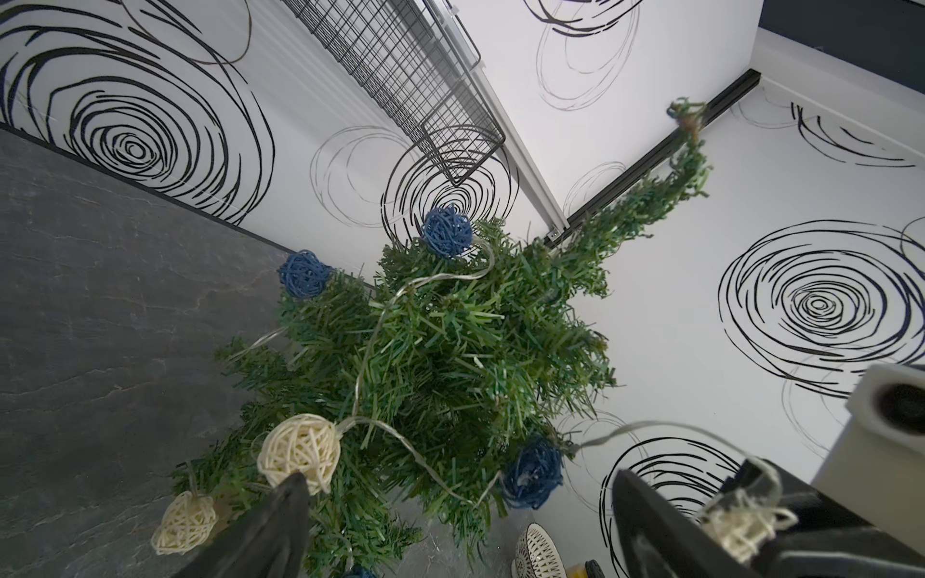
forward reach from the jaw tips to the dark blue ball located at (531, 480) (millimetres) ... 53
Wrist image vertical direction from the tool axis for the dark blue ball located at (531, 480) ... down
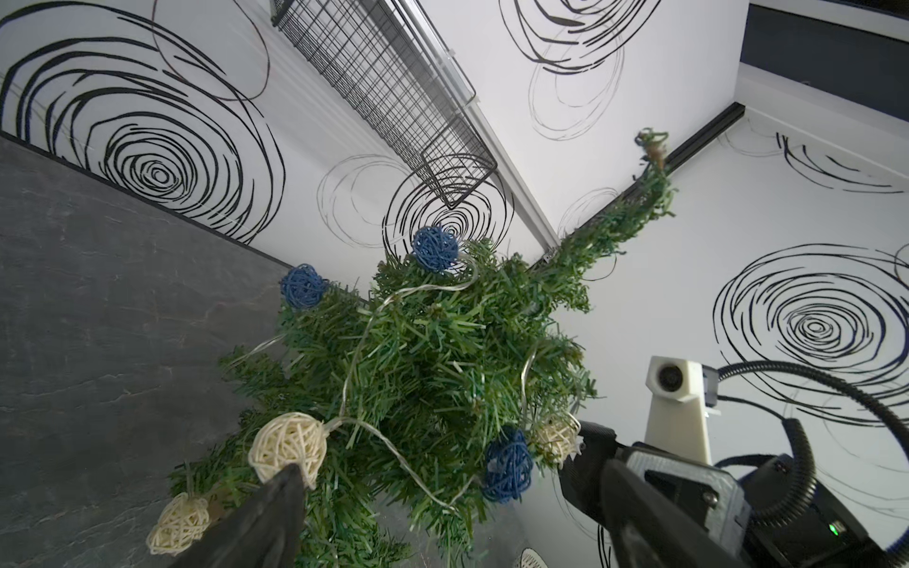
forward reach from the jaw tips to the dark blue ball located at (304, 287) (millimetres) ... 136
